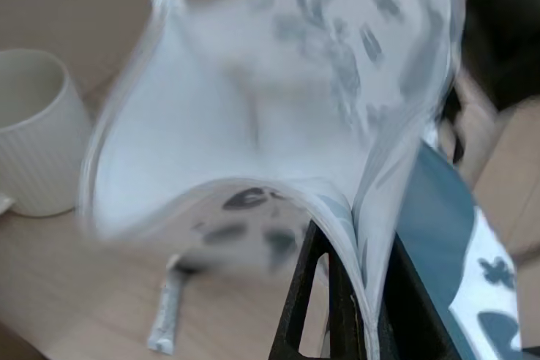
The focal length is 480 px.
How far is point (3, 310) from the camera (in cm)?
34.2
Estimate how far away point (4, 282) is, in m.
0.351
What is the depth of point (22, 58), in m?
0.371
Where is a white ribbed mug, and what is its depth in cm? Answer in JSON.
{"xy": [11, 135], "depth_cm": 32.1}
